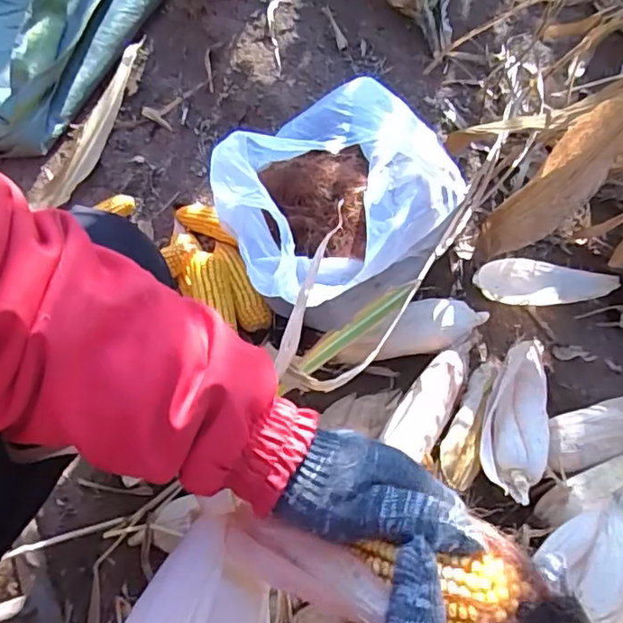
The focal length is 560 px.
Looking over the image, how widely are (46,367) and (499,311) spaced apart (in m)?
0.657

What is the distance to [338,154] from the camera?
0.706 meters

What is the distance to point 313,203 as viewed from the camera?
66.9 cm

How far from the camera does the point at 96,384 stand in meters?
0.307

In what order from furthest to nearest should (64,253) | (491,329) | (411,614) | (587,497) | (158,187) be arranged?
(158,187)
(491,329)
(587,497)
(64,253)
(411,614)

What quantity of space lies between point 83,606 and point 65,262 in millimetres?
552

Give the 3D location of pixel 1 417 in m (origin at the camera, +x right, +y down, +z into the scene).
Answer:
(-0.164, 0.054, 0.310)

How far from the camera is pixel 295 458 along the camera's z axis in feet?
1.070

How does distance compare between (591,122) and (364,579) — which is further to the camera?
(591,122)

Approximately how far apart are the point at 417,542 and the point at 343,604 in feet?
0.199

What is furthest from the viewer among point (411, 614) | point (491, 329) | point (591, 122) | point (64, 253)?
point (491, 329)

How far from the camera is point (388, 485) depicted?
0.322m

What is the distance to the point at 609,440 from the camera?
0.680 m

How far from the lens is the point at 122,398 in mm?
309

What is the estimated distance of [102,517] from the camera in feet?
2.462

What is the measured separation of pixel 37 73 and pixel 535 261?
1001 millimetres

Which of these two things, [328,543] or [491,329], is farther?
[491,329]

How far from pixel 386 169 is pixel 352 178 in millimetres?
51

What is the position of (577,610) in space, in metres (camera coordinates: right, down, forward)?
(0.120, 0.132, 0.267)

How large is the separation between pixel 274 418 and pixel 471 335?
468 mm

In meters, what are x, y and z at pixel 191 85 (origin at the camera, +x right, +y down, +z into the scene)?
(-0.249, -0.472, 1.119)

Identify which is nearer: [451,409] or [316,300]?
[316,300]

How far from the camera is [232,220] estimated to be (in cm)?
59.9
